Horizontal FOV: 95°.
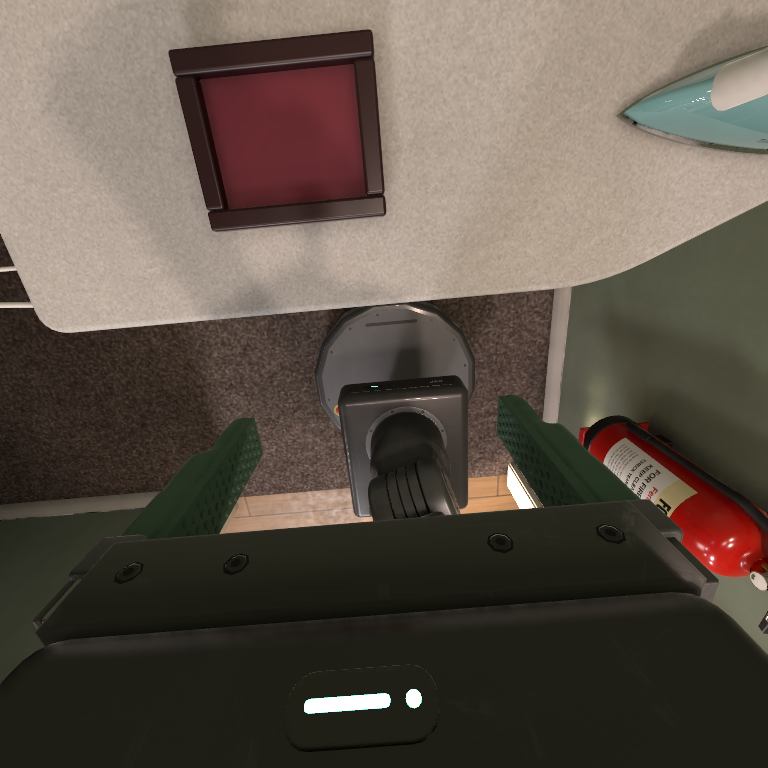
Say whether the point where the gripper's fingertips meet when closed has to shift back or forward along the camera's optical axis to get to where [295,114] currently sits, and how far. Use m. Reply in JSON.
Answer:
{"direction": "forward", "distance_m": 0.211}

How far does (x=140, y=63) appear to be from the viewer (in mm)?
375

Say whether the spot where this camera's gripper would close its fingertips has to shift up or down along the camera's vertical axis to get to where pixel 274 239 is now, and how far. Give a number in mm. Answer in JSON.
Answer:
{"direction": "up", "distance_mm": 202}

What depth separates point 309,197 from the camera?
1.322 ft

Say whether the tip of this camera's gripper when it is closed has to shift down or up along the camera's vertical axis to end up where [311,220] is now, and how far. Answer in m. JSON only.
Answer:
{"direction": "up", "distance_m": 0.207}

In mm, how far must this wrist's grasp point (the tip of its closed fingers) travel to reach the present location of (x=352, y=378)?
1024

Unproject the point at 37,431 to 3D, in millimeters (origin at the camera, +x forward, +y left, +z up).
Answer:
(1509, 1499, -206)

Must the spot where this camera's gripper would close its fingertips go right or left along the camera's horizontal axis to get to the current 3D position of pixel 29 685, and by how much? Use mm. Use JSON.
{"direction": "left", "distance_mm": 47}

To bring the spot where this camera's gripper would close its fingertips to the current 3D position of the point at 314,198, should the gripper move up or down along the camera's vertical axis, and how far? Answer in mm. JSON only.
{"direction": "up", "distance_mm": 234}

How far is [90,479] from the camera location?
63.11 inches

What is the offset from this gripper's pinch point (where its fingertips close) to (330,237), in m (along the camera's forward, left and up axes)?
(0.279, 0.065, 0.205)

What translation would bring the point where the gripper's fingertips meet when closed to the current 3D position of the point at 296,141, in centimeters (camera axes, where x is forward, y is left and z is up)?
(22.0, 9.3, 28.6)

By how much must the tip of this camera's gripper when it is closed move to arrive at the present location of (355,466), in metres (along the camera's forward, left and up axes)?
(0.564, 0.056, -0.153)

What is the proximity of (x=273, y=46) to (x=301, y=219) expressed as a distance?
0.155m

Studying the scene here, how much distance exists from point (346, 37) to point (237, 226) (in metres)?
0.214

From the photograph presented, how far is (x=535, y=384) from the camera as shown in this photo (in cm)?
147.4

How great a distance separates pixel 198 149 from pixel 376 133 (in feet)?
0.626

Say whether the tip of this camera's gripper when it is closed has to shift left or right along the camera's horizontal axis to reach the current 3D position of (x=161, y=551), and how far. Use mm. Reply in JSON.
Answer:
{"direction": "left", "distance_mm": 42}

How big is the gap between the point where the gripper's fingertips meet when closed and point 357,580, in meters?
0.103

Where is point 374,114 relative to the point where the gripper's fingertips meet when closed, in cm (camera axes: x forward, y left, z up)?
(20.2, 0.7, 30.1)
